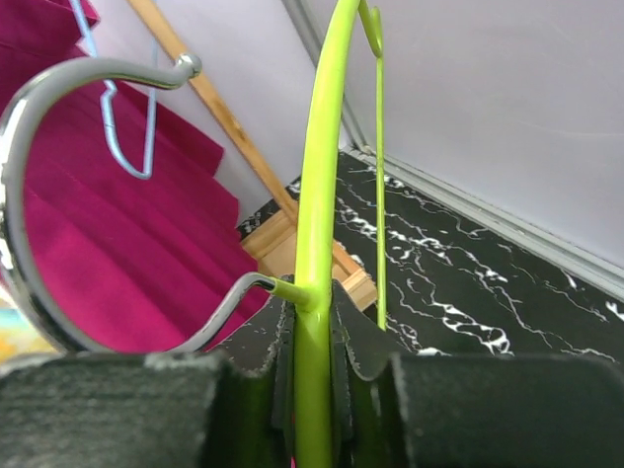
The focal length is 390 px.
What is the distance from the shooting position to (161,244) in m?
0.285

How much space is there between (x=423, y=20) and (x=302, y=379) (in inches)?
17.87

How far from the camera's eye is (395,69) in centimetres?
54.4

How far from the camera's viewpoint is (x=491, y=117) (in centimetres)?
44.2

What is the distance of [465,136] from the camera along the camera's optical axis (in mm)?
507

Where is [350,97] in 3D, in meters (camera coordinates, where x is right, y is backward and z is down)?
(0.073, -0.738, -0.261)

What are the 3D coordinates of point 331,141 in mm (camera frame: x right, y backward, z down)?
(6, -124, -29)

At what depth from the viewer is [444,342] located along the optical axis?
441mm

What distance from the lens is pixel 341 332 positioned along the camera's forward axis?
0.093 m

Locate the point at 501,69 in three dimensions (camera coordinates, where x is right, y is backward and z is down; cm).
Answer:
(19.0, -38.5, -16.6)

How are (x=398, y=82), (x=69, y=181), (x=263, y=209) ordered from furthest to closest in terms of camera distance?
1. (x=263, y=209)
2. (x=398, y=82)
3. (x=69, y=181)

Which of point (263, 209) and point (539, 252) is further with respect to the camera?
point (263, 209)

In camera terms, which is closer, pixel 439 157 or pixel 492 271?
pixel 492 271

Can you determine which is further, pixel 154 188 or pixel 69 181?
pixel 154 188

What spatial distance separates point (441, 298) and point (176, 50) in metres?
0.401

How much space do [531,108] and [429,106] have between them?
167 mm

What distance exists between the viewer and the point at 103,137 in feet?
1.104

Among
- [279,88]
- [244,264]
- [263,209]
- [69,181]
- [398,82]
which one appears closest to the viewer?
[69,181]

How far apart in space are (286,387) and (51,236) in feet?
0.639

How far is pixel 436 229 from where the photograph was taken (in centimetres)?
55.4

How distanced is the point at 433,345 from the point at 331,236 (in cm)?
37.9

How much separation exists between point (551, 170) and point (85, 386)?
1.579 feet

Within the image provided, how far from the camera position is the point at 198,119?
66.9cm
